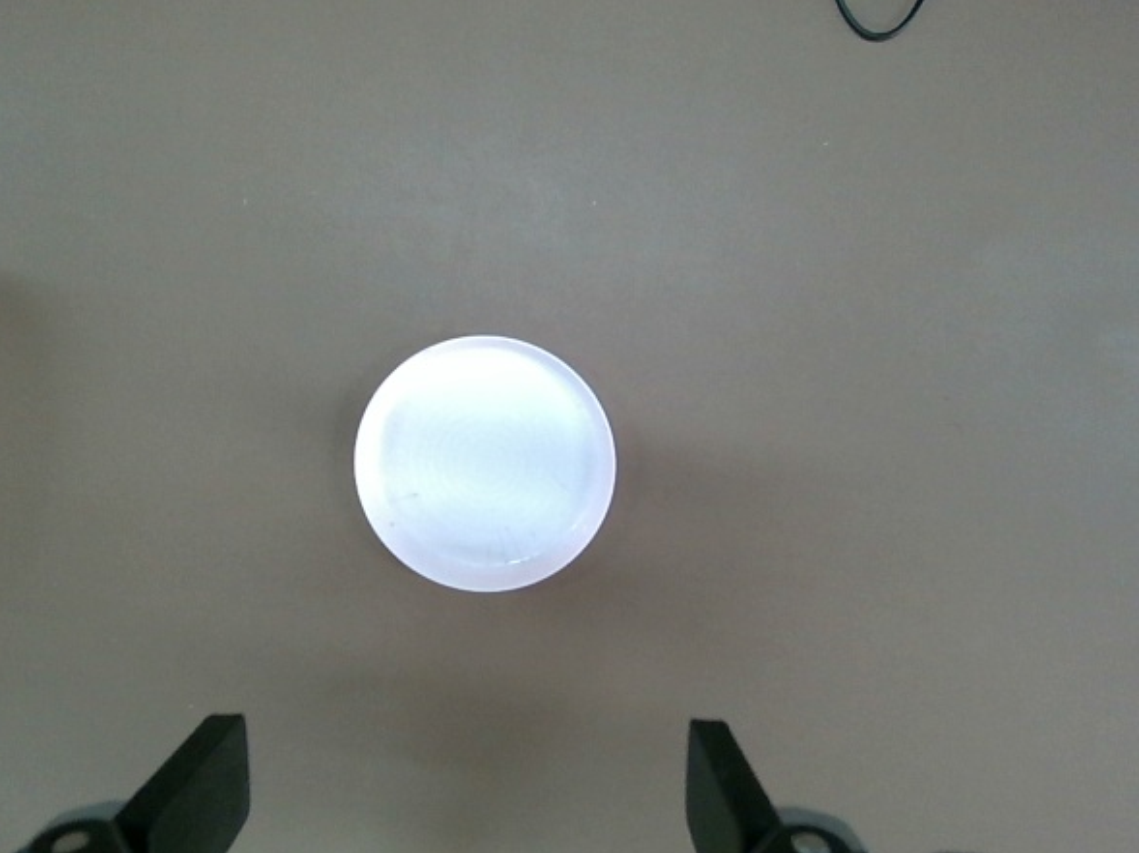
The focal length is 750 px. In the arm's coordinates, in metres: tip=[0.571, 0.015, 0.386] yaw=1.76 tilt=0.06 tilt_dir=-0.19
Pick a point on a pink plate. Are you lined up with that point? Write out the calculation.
Pink plate: at (482, 463)
Going straight down, the gripper lands at: (517, 455)
Offset right in the picture ~ -0.025 m
Offset up in the picture ~ -0.005 m
Picture right, in the arm's axes = (cos(yaw), sin(yaw)) = (cos(1.76), sin(1.76)) = (-0.188, 0.982)
Picture up, in the arm's axes = (-sin(yaw), cos(yaw)) = (-0.982, -0.188)
Move = offset right * picture right + offset up * picture up = -0.025 * (-0.188, 0.982) + (-0.005) * (-0.982, -0.188) = (0.010, -0.024) m
Goal = tip + move = (0.571, 0.015) + (0.010, -0.024) = (0.581, -0.009) m
Distance to move = sqrt(0.010**2 + (-0.024)**2) = 0.026 m
Lined up (within 0.02 m)? 0.026 >= 0.02, so no
